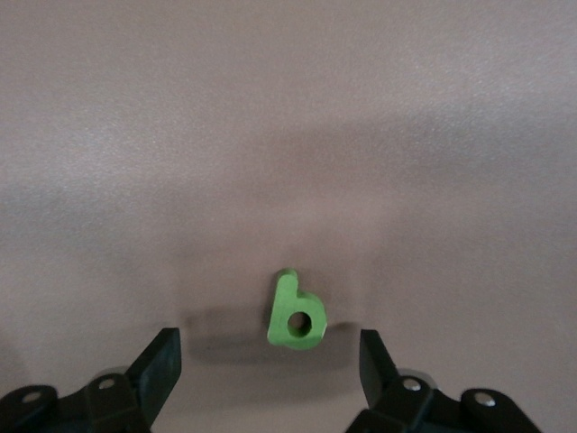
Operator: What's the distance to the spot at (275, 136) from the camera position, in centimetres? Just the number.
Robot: 14.2
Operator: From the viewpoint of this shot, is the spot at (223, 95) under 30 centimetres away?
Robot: yes
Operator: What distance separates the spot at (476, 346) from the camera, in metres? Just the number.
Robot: 0.158
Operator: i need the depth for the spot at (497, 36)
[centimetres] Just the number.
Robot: 13.5
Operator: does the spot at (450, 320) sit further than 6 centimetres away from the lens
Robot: yes
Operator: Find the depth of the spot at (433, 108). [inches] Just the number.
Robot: 5.5
